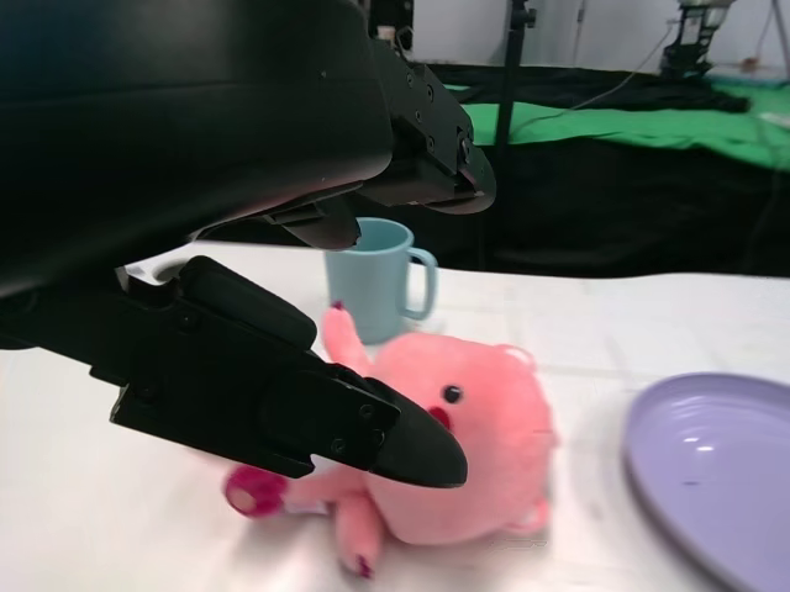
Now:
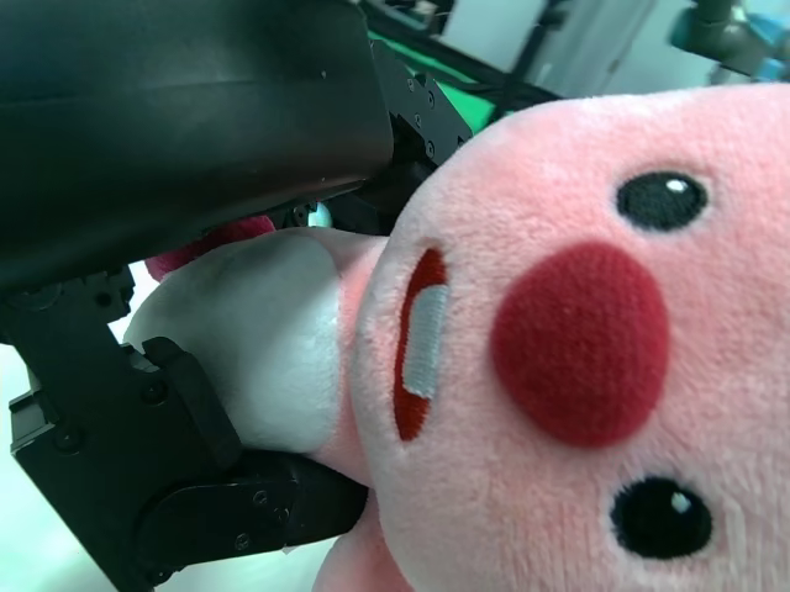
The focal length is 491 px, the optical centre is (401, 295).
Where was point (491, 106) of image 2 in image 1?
[494, 106]
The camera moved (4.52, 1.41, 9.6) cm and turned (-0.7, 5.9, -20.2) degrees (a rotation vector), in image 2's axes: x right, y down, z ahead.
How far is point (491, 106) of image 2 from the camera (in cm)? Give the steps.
Same point in image 1: (494, 106)
Lens distortion: small
With the camera's turn undone = (494, 106) rotated by (0.7, -5.9, 20.2) degrees = (503, 138)
Parallax in y = 138 − 106 = 32 px
Pixels from centre = 138 − 295 = -157 px
Depth = (focal length × move down − pixels from centre × move ahead) ÷ parallax = (491 × 1.41 − (-157) × 9.6) ÷ 32 = (692.31 − (-1507.2)) ÷ 32 = 2199.51 ÷ 32 = 68.7 cm
